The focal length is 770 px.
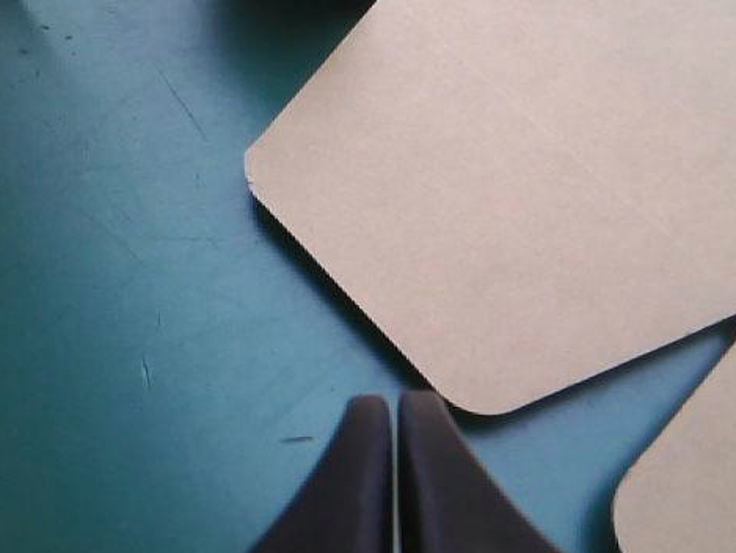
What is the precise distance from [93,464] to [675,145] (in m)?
0.229

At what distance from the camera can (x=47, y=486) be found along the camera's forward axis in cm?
22.7

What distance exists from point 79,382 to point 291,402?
0.211 feet

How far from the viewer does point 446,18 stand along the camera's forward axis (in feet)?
1.029

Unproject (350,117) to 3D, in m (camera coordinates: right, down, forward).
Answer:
(-0.006, -0.060, 0.289)

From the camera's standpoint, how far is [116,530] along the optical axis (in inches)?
8.75

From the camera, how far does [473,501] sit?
8.5 cm

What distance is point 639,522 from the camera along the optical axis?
228mm

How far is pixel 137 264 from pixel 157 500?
0.077 metres

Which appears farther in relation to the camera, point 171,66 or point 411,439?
point 171,66

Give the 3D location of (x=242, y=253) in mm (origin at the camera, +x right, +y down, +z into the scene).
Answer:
(-42, -8, 262)

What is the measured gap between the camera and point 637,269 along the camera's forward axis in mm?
265

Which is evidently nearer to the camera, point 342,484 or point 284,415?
point 342,484

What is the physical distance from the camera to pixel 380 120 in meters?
0.290

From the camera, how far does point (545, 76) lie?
11.90 inches

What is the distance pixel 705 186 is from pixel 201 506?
0.672ft

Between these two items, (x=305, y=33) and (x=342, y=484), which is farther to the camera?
(x=305, y=33)

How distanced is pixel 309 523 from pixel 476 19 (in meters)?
0.271

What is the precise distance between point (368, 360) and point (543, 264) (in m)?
0.070

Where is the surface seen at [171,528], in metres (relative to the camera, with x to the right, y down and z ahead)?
(-0.055, 0.070, 0.223)

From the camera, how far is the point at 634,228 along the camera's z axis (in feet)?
0.894
